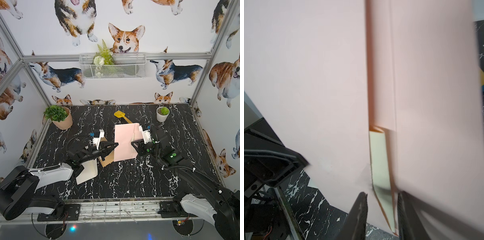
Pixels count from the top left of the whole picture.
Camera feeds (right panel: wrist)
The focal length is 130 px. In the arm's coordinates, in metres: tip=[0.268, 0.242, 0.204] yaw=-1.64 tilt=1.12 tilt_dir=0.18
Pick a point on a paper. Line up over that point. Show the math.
Paper: at (300, 83)
Going straight down, the gripper lands at: (383, 198)
Error right in the image ≈ -0.013 m
Error up in the image ≈ 0.043 m
Image right, in the arm's axes = (cos(yaw), sin(yaw)) = (cos(-1.64), sin(-1.64)) = (-0.069, -0.998)
Image up, in the arm's axes = (-sin(yaw), cos(yaw)) = (0.998, -0.069)
Move = error right × image right + error up × image up = -0.013 × (-0.069, -0.998) + 0.043 × (0.998, -0.069) = (0.044, 0.010) m
New position = tip + move = (0.268, 0.242) + (0.044, 0.010) = (0.312, 0.252) m
Length of the move = √(0.044² + 0.010²) = 0.045 m
Already lined up (within 0.02 m)? 0.045 ≥ 0.02, so no
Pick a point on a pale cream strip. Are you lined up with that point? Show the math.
Pale cream strip: at (378, 158)
Going straight down, the gripper lands at: (383, 198)
Error right in the image ≈ 0.012 m (as if seen from straight overhead; perspective puts the point's pixel left of the landing spot)
Error up in the image ≈ 0.015 m
Image right, in the arm's axes = (cos(yaw), sin(yaw)) = (cos(-1.64), sin(-1.64)) = (-0.069, -0.998)
Image up, in the arm's axes = (-sin(yaw), cos(yaw)) = (0.998, -0.069)
Move = error right × image right + error up × image up = 0.012 × (-0.069, -0.998) + 0.015 × (0.998, -0.069) = (0.014, -0.013) m
New position = tip + move = (0.268, 0.242) + (0.014, -0.013) = (0.282, 0.229) m
Length of the move = √(0.014² + (-0.013)²) = 0.019 m
Lined up (within 0.02 m)? 0.019 < 0.02, so yes
